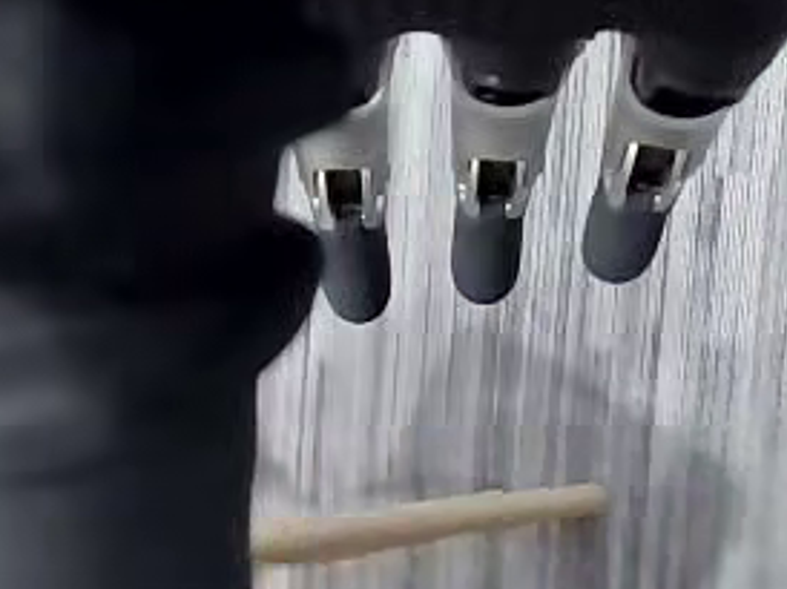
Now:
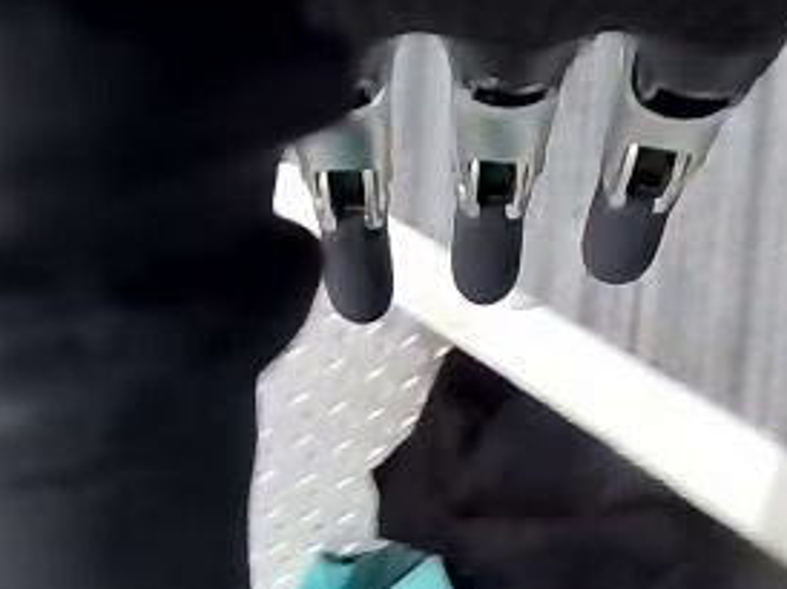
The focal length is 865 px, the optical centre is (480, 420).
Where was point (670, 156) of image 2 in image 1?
on the gripper
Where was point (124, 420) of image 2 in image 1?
on the gripper
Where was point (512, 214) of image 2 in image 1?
on the gripper
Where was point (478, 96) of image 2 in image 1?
on the gripper
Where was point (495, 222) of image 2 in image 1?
on the gripper
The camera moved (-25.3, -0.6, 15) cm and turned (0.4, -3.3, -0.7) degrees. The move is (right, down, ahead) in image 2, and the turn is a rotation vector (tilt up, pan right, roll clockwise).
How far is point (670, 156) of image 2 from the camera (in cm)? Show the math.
In image 1: it moves with the camera, so can't triangulate
Estimated depth ≈ 15.9 cm
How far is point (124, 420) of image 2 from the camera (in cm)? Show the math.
In image 1: it moves with the camera, so can't triangulate
Estimated depth ≈ 5.3 cm
